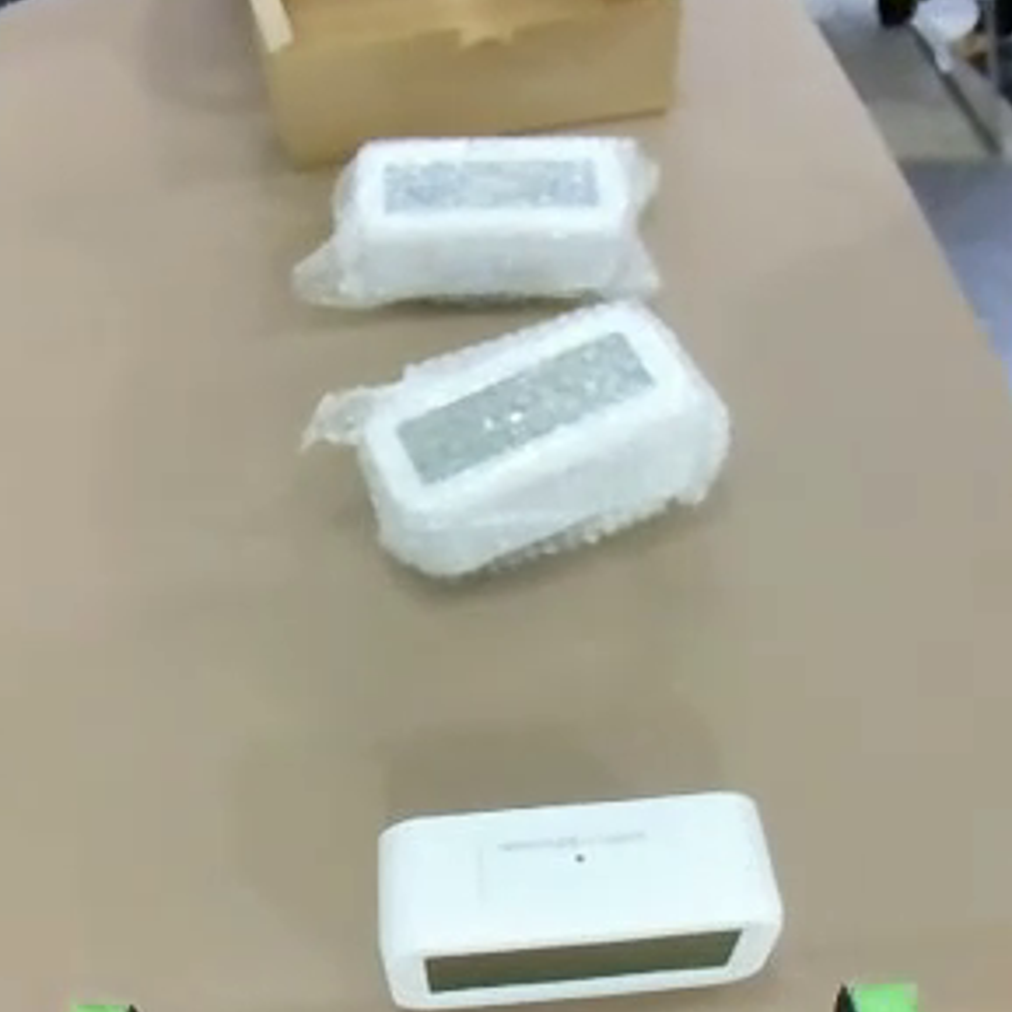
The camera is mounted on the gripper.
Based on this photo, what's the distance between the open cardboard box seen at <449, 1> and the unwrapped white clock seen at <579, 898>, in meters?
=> 0.67 m
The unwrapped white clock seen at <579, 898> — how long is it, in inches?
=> 5 in
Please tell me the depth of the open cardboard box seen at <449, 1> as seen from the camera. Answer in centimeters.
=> 81 cm
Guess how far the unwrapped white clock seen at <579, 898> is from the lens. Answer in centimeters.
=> 41 cm
